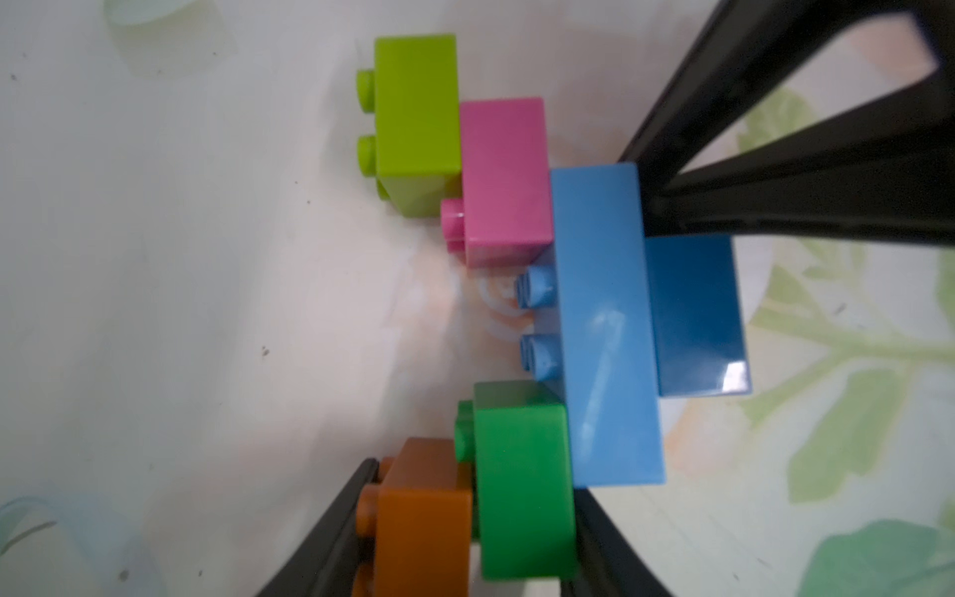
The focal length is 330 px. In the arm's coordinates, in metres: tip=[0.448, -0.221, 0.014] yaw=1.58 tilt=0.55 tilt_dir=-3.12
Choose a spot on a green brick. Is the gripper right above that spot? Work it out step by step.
Green brick: pixel (522, 446)
Where the gripper would land: (467, 478)
Gap right in the picture ≈ 0.012 m
Gap up in the picture ≈ 0.016 m
Picture right, in the arm's axes = (cos(yaw), sin(yaw)) = (cos(1.58), sin(1.58)) = (-0.009, 1.000)
Picture up, in the arm's axes = (-sin(yaw), cos(yaw)) = (-1.000, -0.009)
Move = gap right × picture right + gap up × picture up = 0.012 × (-0.009, 1.000) + 0.016 × (-1.000, -0.009) = (-0.016, 0.012) m
New position = tip + move = (0.448, -0.221) + (-0.016, 0.012) = (0.432, -0.209) m
Length of the move = √((-0.016)² + 0.012²) = 0.02000 m
Lined up (within 0.02 m)? 0.02000 ≥ 0.02, so no
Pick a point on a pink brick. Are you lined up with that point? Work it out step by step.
Pink brick: pixel (505, 231)
Where the gripper would land: (467, 478)
Gap right in the picture ≈ 0.010 m
Gap up in the picture ≈ 0.063 m
Picture right, in the arm's axes = (cos(yaw), sin(yaw)) = (cos(1.58), sin(1.58)) = (-0.009, 1.000)
Picture up, in the arm's axes = (-sin(yaw), cos(yaw)) = (-1.000, -0.009)
Move = gap right × picture right + gap up × picture up = 0.010 × (-0.009, 1.000) + 0.063 × (-1.000, -0.009) = (-0.063, 0.009) m
New position = tip + move = (0.448, -0.221) + (-0.063, 0.009) = (0.385, -0.212) m
Length of the move = √((-0.063)² + 0.009²) = 0.064 m
Lined up (within 0.02 m)? 0.064 ≥ 0.02, so no
